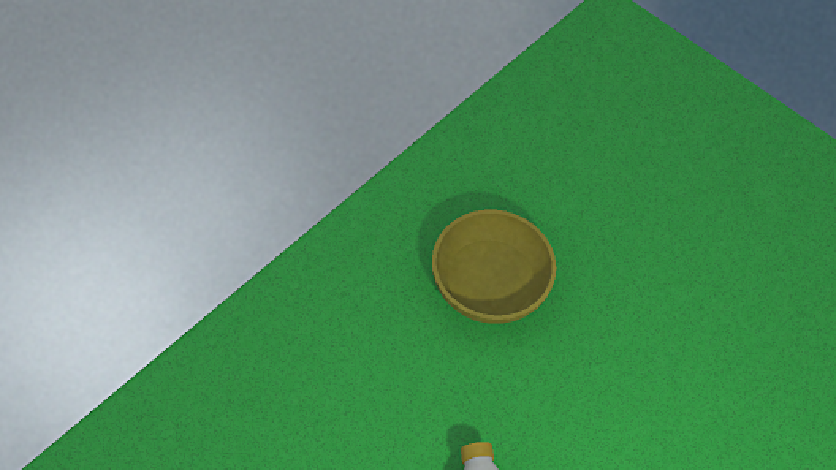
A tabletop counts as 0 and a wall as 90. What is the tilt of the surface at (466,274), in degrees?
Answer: approx. 0°
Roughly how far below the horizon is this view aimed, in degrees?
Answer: approx. 60°
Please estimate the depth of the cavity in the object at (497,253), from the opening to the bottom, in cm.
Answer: approx. 3 centimetres
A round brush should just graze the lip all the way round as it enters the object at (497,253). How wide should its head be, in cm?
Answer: approx. 12 centimetres
